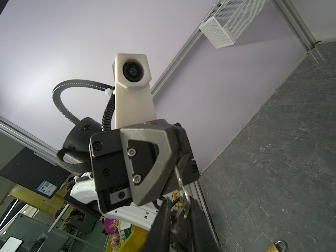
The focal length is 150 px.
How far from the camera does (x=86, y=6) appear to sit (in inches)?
21.51

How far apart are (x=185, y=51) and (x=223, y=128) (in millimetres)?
349

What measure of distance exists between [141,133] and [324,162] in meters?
0.442

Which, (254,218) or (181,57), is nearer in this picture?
(254,218)

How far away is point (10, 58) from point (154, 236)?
0.817m

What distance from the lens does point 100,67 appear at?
0.605 m

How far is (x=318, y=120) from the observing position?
38.9cm

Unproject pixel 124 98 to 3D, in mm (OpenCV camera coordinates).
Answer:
(-47, -29, 170)

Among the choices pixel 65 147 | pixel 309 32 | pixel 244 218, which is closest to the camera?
pixel 65 147

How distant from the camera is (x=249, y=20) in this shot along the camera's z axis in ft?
1.395

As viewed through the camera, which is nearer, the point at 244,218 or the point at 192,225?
the point at 192,225

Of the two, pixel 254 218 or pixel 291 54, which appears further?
pixel 291 54

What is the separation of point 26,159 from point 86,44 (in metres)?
0.573

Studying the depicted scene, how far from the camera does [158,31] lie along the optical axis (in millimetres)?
571

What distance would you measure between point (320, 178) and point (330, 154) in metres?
0.058

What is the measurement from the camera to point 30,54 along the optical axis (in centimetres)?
58.9

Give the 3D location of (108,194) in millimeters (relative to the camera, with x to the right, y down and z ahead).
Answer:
(-55, 59, 148)

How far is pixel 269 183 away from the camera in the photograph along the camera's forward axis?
409 mm

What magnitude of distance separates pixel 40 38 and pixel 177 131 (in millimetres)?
732

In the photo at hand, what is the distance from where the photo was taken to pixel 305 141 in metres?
0.388

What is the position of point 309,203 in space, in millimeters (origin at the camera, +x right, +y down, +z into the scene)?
(307, 158, 313)

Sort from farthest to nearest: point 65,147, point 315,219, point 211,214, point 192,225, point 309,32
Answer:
1. point 309,32
2. point 211,214
3. point 315,219
4. point 65,147
5. point 192,225

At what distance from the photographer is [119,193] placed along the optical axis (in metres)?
0.151
